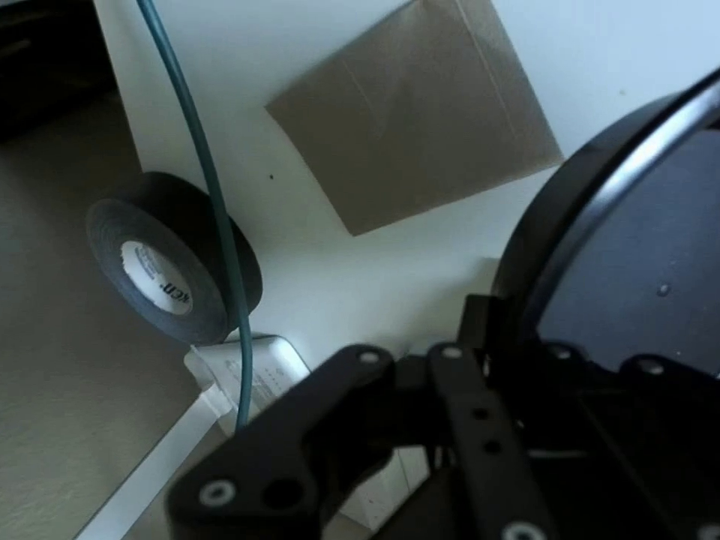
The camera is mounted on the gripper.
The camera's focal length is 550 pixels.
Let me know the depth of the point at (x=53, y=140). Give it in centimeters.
133.6 centimeters.
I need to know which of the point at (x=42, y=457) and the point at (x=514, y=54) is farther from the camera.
The point at (x=42, y=457).
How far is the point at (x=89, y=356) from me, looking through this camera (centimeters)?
90.0 centimeters.
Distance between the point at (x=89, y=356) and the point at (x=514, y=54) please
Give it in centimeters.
85.4 centimeters.
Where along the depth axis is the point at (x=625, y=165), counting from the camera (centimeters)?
11.6 centimeters.
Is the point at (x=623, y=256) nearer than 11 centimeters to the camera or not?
No.
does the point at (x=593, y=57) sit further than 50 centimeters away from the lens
No.
